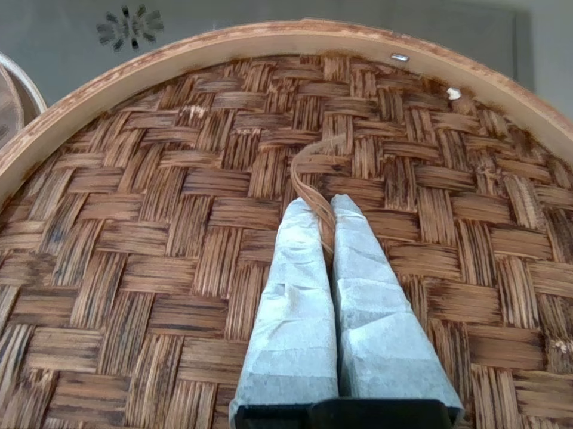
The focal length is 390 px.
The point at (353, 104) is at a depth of 194 mm.
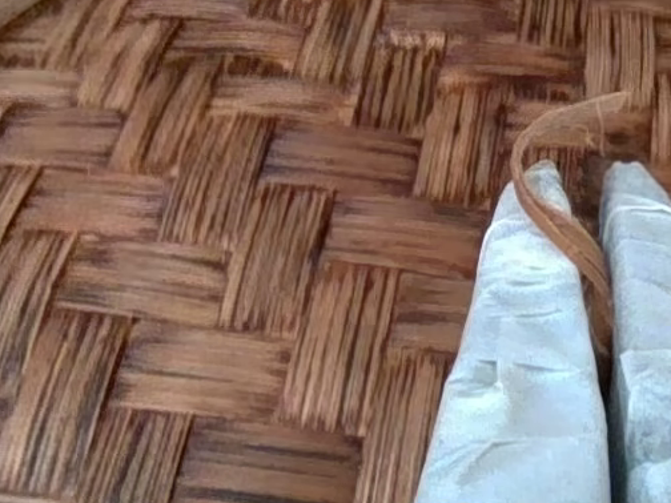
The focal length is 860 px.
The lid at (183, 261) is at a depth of 163 mm.
